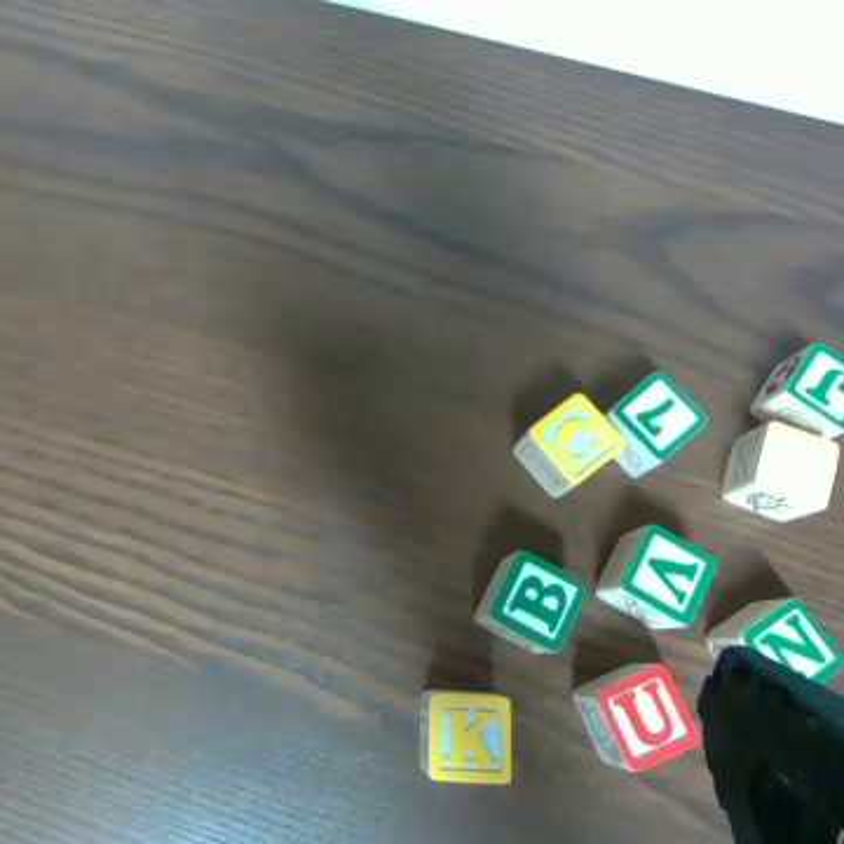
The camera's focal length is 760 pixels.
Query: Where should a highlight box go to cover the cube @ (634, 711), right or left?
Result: right
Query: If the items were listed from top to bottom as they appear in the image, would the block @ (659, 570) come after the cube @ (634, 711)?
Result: no
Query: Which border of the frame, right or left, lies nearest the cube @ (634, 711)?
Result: right
